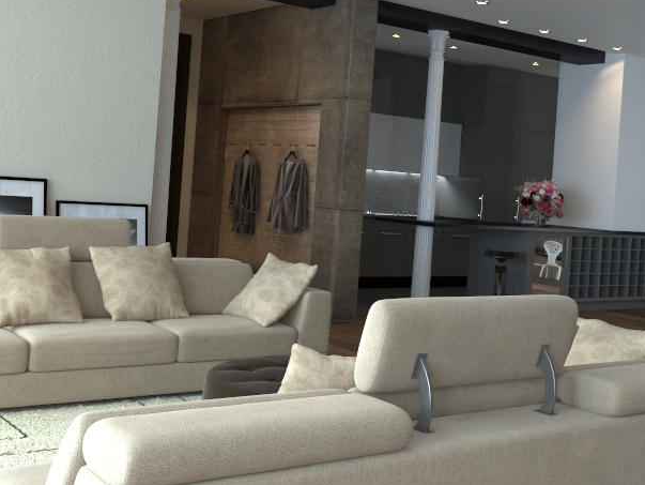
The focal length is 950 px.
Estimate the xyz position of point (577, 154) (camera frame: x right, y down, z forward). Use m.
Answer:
(3.06, -1.05, 11.17)

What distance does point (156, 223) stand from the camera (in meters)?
8.02

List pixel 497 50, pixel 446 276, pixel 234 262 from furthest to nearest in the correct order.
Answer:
pixel 446 276, pixel 497 50, pixel 234 262

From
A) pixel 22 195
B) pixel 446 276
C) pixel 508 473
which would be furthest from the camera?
pixel 446 276

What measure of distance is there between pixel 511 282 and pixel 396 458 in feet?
26.3

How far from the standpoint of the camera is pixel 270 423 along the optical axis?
221 centimetres

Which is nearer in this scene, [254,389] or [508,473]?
[508,473]

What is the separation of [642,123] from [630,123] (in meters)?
0.22

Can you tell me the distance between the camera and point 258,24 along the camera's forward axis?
32.1 feet

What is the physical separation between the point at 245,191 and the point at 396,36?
2.59 m

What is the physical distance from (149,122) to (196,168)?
11.2 ft

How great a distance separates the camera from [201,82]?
35.5 ft

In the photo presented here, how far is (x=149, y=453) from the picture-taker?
202 cm

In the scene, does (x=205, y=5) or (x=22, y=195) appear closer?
(x=22, y=195)

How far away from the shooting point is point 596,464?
282 centimetres

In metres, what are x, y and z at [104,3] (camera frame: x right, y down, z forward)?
(-1.62, -1.78, 7.16)

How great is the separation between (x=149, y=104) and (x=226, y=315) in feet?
7.32

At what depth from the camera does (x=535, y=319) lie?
2.85 metres

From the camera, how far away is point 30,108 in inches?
273

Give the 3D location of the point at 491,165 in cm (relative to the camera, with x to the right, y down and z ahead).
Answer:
(228, -104, 1264)

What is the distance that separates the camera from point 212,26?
1064 cm

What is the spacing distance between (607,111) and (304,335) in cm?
643

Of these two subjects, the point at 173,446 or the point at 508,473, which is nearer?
the point at 173,446
